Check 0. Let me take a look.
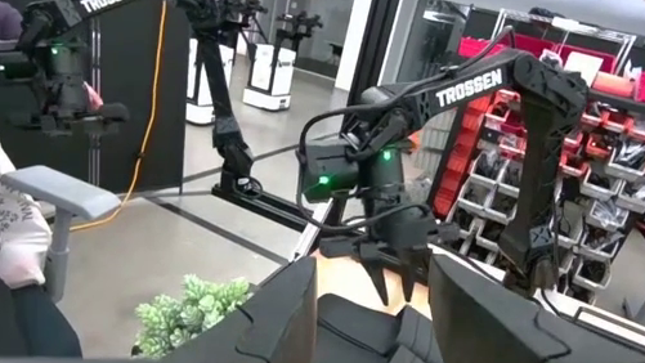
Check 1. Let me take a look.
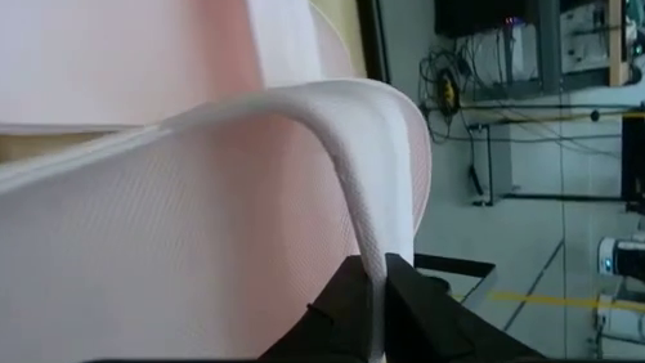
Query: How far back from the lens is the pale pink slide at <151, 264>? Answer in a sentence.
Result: It's about 0.15 m away.
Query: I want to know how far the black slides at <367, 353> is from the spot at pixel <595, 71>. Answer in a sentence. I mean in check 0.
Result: It's about 1.88 m.
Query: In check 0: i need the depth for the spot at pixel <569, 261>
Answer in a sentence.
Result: The spot at pixel <569, 261> sits about 2.06 m away.
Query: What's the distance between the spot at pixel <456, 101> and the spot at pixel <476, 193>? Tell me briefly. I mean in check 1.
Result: Just about 0.63 m.
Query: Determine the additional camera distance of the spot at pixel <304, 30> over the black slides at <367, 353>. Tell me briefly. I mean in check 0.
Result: By about 4.16 m.
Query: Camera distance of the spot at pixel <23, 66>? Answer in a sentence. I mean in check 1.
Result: I'd estimate 0.16 m.
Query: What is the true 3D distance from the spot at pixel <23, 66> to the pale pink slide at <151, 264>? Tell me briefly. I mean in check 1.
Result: Approximately 0.09 m.
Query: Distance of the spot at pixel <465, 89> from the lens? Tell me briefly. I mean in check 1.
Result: Maybe 2.49 m.
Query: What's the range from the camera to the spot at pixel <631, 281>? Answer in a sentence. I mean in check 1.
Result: I'd say 4.70 m.
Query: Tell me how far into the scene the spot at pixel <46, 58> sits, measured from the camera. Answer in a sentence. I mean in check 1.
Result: The spot at pixel <46, 58> sits about 0.17 m away.
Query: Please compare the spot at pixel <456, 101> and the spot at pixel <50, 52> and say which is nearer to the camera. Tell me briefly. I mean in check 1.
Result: Should be the spot at pixel <50, 52>.
